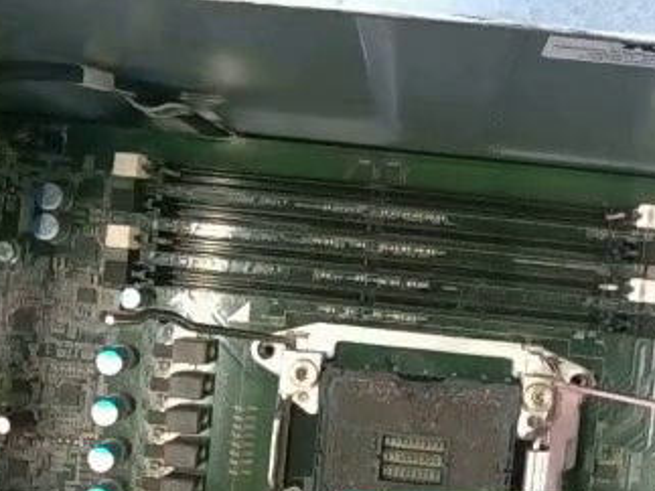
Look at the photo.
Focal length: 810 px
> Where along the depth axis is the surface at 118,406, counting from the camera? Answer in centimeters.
It's roughly 24.3 cm from the lens.
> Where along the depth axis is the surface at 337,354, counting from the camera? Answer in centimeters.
It's roughly 24.1 cm from the lens.
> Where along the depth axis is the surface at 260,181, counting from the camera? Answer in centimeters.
It's roughly 24.7 cm from the lens.
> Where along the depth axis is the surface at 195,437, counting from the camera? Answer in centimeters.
It's roughly 24.5 cm from the lens.
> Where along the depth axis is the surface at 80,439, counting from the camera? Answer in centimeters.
It's roughly 25.0 cm from the lens.
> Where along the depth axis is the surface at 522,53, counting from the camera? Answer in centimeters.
It's roughly 13.9 cm from the lens.
